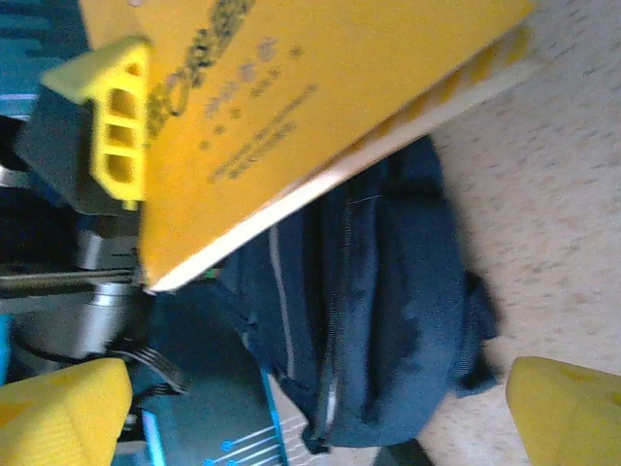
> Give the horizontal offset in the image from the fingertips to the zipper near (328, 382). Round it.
right 1 cm
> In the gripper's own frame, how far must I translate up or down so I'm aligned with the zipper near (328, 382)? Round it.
down 12 cm
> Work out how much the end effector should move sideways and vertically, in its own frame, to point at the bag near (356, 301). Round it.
right 2 cm and down 6 cm
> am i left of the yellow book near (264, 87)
no
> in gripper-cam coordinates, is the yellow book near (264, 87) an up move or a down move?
up
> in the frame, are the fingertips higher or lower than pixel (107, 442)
higher
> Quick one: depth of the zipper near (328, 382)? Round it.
25 cm
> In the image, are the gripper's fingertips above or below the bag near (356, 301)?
below
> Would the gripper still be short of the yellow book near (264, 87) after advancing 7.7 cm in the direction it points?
no
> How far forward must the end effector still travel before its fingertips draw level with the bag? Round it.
11 cm
